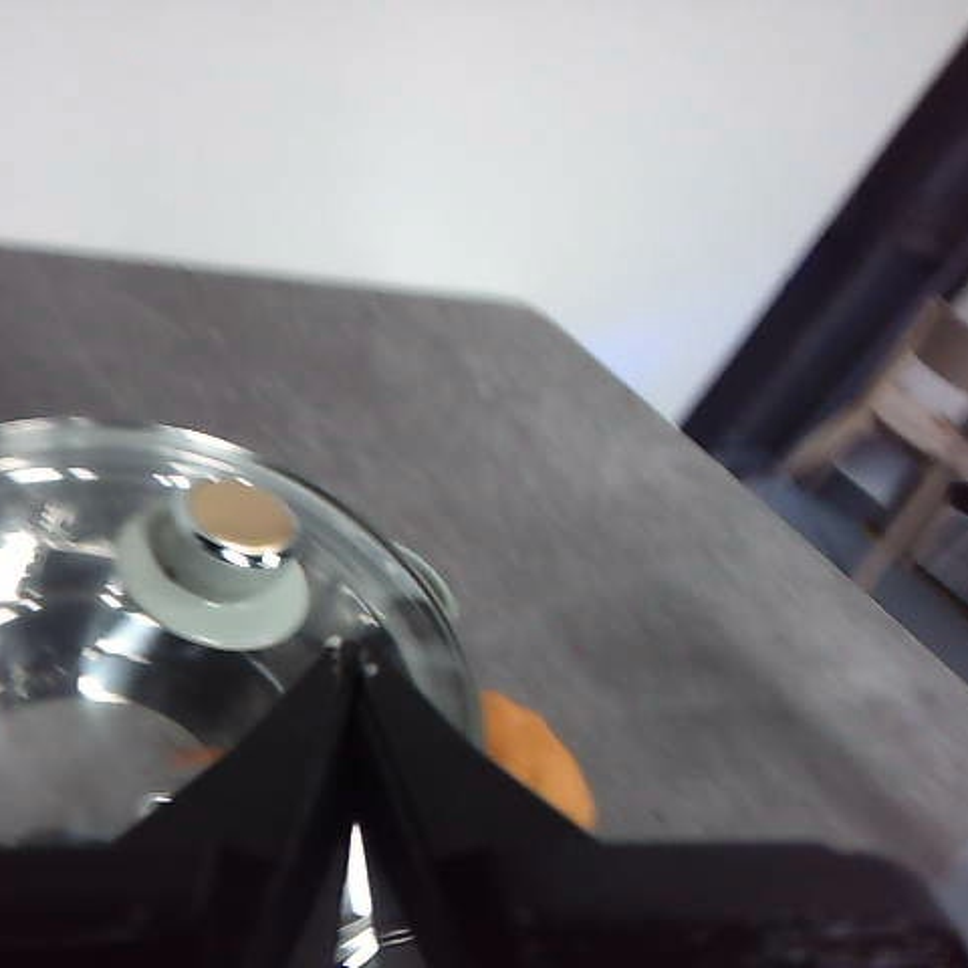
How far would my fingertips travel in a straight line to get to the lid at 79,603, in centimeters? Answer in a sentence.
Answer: Distance from the claw tips to the lid at 79,603 is estimated at 29.9 centimeters.
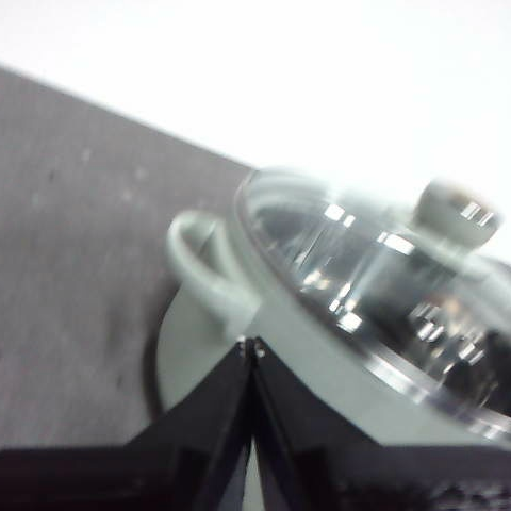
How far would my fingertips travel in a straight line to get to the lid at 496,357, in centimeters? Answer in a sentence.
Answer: Distance from the claw tips to the lid at 496,357 is estimated at 27.9 centimeters.
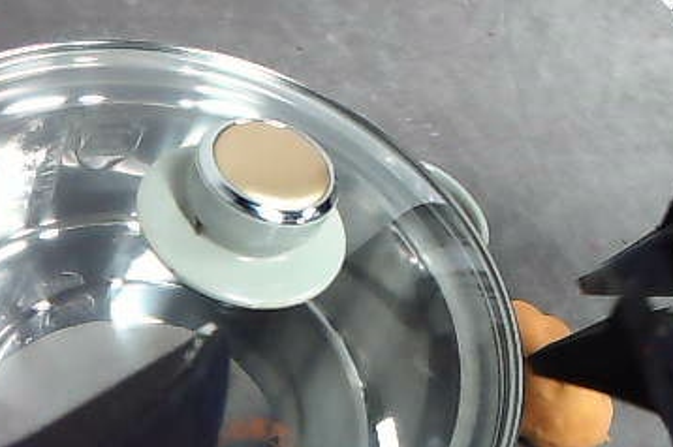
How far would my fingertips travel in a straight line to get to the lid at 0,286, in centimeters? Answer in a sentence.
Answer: Distance from the claw tips to the lid at 0,286 is estimated at 27.1 centimeters.
